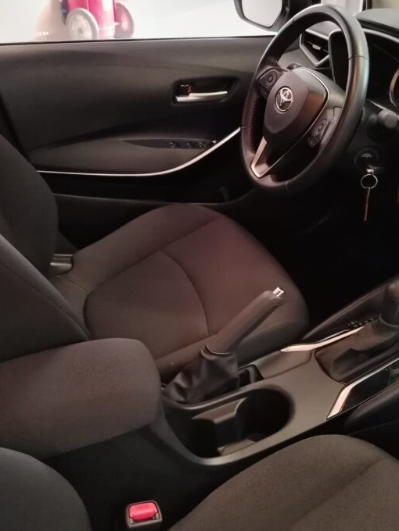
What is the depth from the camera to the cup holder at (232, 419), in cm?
85.0
